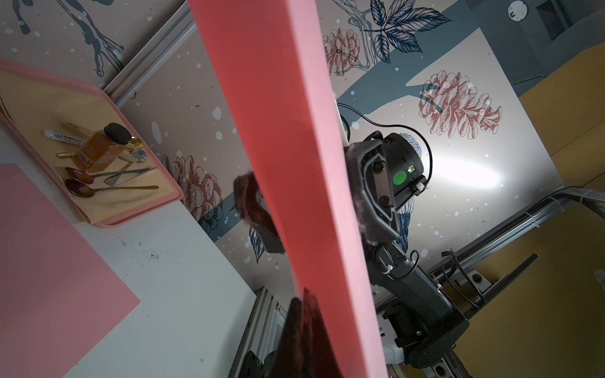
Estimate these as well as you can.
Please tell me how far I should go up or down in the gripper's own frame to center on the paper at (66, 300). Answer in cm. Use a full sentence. The up/down offset of the paper at (66, 300) from the tool axis, in the tool frame, is 19.0 centimetres down.
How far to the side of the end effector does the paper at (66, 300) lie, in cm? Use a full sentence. In the left-right direction, the paper at (66, 300) is displaced from the claw by 34.0 centimetres left.
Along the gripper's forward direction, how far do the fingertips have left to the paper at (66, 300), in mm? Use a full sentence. The paper at (66, 300) lies ahead of the gripper tips, along the gripper axis, by 141 millimetres.
